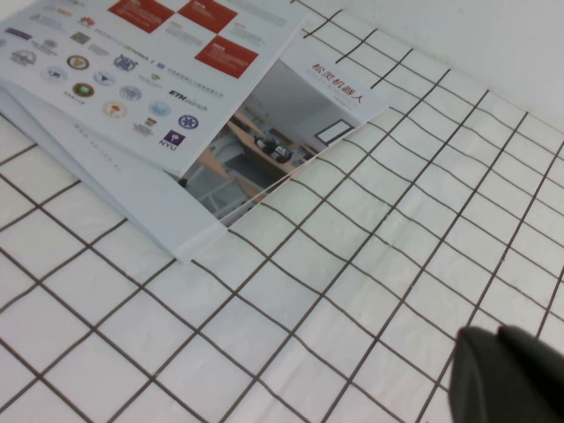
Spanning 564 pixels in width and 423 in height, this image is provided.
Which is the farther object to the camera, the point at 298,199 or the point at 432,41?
the point at 432,41

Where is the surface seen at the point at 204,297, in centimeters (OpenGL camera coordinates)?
(-5.1, -5.0, -35.9)

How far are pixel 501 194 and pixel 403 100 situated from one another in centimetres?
13.8

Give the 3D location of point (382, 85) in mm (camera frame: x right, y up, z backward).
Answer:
(107, 144, -560)

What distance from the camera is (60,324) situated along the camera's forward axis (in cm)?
32.7

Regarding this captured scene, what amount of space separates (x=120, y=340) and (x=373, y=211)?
0.737 feet

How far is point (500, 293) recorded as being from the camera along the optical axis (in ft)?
1.389

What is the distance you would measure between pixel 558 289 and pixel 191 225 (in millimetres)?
301

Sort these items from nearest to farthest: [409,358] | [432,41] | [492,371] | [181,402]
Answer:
1. [492,371]
2. [181,402]
3. [409,358]
4. [432,41]

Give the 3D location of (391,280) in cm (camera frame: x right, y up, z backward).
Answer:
(8.4, -4.4, -40.5)

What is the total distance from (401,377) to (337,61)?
34.5 centimetres

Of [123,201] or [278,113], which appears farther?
[278,113]

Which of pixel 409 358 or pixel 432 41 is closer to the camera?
pixel 409 358

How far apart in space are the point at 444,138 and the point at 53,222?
1.194ft

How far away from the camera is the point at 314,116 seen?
49.2 centimetres

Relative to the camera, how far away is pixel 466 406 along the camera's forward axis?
0.347 ft

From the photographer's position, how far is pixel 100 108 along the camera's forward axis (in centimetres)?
42.2

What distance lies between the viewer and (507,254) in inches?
17.78

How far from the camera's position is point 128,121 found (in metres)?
0.423

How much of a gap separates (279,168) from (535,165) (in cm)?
27.1

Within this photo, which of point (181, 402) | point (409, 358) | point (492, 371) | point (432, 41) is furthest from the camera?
point (432, 41)

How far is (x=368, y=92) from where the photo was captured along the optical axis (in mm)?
538

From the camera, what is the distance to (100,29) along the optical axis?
47.4cm
